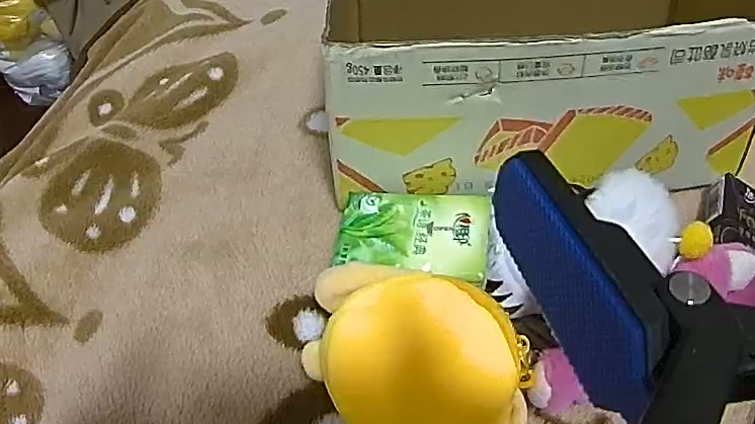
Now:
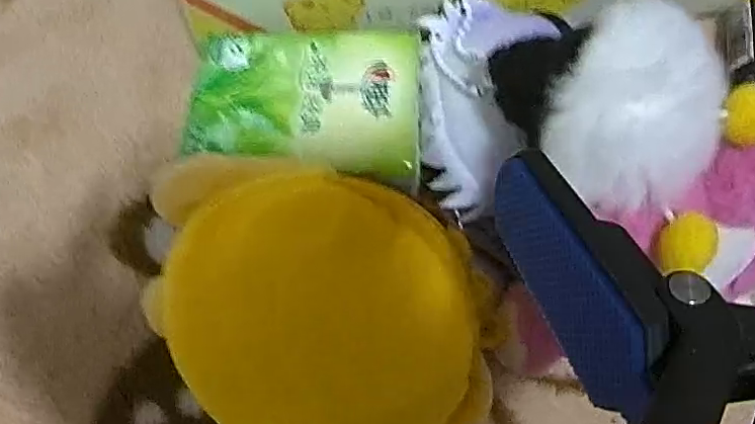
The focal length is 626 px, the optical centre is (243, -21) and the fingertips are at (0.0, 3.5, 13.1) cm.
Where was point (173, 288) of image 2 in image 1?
[326, 342]
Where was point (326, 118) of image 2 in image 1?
[429, 246]
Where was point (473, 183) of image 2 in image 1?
[519, 291]
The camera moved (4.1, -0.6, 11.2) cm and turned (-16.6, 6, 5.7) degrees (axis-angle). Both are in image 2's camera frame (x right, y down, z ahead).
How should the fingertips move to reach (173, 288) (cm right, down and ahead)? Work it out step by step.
Match in image 1: (326, 342)
Lens distortion: too large to triangulate
Depth ≈ 14.5 cm
Right of the camera ≈ -1.8 cm
Down from the camera ≈ 7.9 cm
From the fingertips = (right, down, depth) − fingertips = (-1.8, 7.9, 14.5) − (0.0, 3.5, 13.1) = (-1.8, 4.4, 1.4) cm
Would the fingertips close on that exact spot? no
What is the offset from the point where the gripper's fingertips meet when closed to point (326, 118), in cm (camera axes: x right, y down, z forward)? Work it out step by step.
Match in image 1: (429, 246)
Lens distortion: too large to triangulate
Depth ≈ 18.5 cm
Right of the camera = (x − centre x) × depth ÷ focal length = (326 − 243) × 18.5 ÷ 626 = 2.5 cm
Down from the camera = (y − centre y) × depth ÷ focal length = (118 − (-21)) × 18.5 ÷ 626 = 4.1 cm
From the fingertips = (right, down, depth) − fingertips = (2.5, 4.1, 18.5) − (0.0, 3.5, 13.1) = (2.5, 0.6, 5.4) cm
Would the fingertips close on that exact spot? no
